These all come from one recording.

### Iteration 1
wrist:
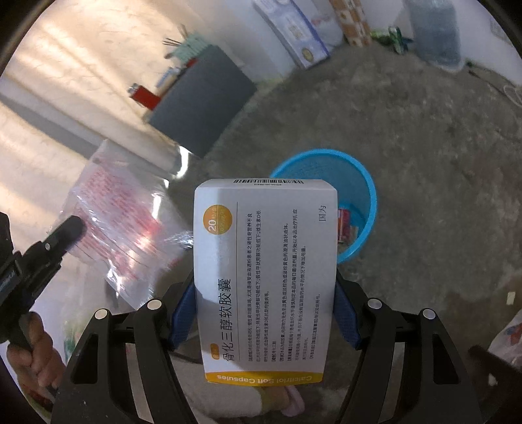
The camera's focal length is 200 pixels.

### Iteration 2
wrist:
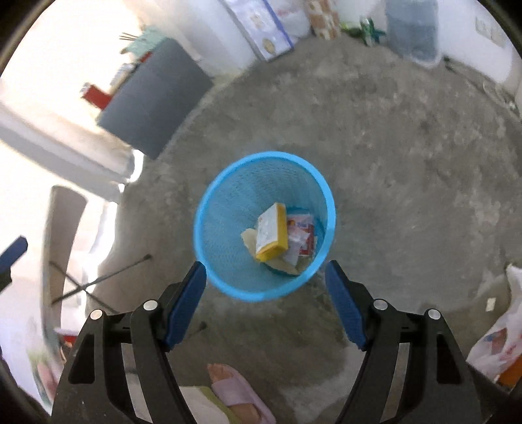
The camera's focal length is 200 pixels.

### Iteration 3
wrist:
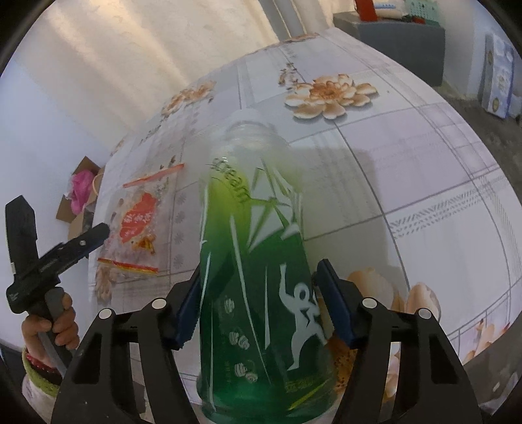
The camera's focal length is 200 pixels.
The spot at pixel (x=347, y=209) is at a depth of 5.8 in.
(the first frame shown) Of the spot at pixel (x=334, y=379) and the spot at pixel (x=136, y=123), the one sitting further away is the spot at pixel (x=136, y=123).
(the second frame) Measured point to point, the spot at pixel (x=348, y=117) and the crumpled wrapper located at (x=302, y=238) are 16.5 in apart.
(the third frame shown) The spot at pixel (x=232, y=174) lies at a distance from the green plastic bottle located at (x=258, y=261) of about 1.9 in.
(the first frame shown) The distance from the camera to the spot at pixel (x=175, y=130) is 35.0 in.
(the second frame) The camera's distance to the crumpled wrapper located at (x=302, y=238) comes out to 16.6 in.
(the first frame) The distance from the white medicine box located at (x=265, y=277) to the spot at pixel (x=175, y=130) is 40.2 in.
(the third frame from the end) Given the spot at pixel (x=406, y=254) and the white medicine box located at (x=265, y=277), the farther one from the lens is the spot at pixel (x=406, y=254).
